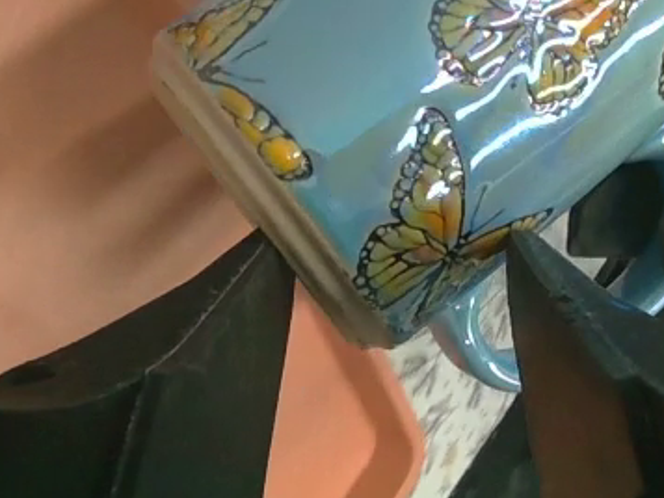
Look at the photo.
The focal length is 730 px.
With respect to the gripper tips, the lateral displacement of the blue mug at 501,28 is 1.8 centimetres to the right.
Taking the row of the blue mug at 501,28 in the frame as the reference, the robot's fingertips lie below it.
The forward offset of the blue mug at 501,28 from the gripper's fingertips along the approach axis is 1.9 centimetres.
